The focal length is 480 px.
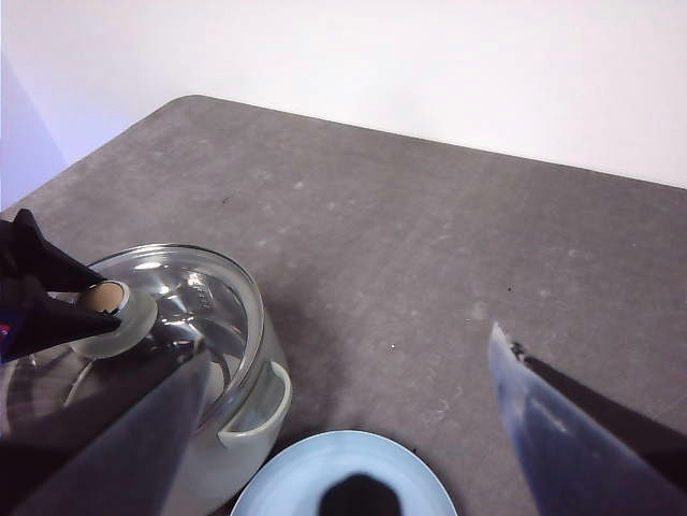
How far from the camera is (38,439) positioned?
0.251 ft

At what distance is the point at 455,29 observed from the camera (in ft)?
2.365

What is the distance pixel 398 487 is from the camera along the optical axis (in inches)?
17.29

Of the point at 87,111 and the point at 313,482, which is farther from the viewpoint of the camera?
the point at 87,111

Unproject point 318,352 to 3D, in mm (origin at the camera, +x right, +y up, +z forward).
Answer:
(-39, -109, 554)

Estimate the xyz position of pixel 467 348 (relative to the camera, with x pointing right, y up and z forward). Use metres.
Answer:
(0.129, -0.103, 0.541)

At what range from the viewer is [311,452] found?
18.01 inches

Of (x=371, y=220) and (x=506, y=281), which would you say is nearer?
(x=506, y=281)

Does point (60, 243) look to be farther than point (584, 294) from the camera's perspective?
Yes

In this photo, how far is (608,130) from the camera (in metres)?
0.709

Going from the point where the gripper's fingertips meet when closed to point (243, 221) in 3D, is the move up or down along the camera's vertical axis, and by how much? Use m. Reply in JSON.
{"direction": "up", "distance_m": 0.078}

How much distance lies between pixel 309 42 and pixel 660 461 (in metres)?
0.886

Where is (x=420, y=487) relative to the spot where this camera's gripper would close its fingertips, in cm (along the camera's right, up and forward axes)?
(6.0, -17.9, 29.7)

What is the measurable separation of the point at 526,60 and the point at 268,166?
1.430 feet

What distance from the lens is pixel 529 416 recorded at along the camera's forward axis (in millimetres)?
108

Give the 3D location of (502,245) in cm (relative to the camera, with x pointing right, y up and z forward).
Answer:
(20.2, 1.5, 65.1)

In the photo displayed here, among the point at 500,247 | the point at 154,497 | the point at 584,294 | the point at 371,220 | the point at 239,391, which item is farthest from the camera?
the point at 371,220

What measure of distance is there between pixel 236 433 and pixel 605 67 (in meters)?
0.649

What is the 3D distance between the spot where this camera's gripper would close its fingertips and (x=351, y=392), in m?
0.399

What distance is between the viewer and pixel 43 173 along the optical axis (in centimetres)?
147.2

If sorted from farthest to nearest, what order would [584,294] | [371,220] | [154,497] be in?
[371,220] > [584,294] > [154,497]

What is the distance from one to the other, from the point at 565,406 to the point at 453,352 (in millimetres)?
457

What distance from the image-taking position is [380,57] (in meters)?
0.807

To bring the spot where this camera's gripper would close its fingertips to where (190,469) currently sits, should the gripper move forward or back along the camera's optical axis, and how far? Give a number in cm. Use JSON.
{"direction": "forward", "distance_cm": 23.1}

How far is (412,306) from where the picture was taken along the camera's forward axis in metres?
0.589

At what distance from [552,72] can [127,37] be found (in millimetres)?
873

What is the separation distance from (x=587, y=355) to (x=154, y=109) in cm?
107.6
